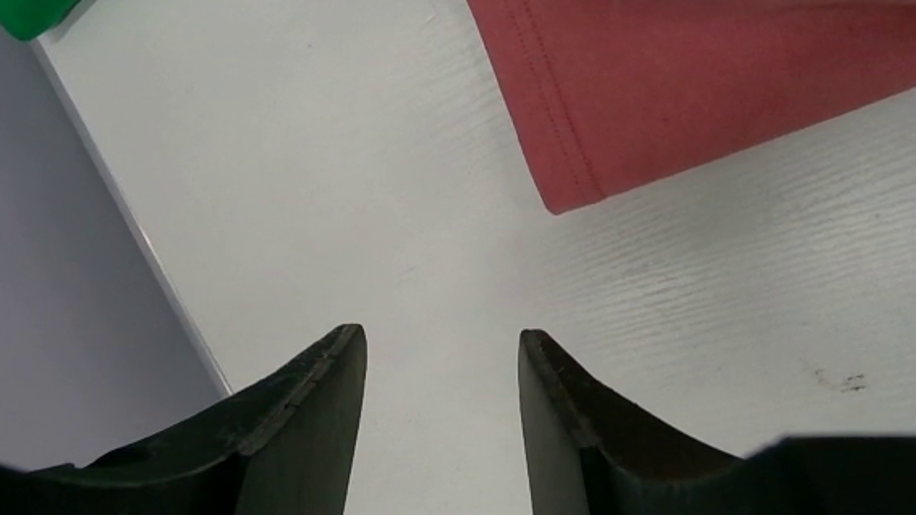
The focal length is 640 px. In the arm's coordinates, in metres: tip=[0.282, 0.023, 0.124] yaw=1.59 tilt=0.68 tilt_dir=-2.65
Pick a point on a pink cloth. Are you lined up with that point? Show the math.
Pink cloth: at (677, 17)
Going straight down, the gripper lands at: (550, 233)
Error right in the image: about 0.042 m
Error up in the image: about 0.079 m
Image right, in the arm's axes = (cos(yaw), sin(yaw)) = (cos(1.59), sin(1.59)) = (-0.019, 1.000)
Image up, in the arm's axes = (-sin(yaw), cos(yaw)) = (-1.000, -0.019)
Move = error right * image right + error up * image up = 0.042 * (-0.019, 1.000) + 0.079 * (-1.000, -0.019) = (-0.080, 0.040) m
New position = tip + move = (0.282, 0.023) + (-0.080, 0.040) = (0.202, 0.063) m
Length of the move = sqrt((-0.080)^2 + 0.040^2) = 0.089 m
Lined up (within 0.02 m)? 0.089 >= 0.02, so no
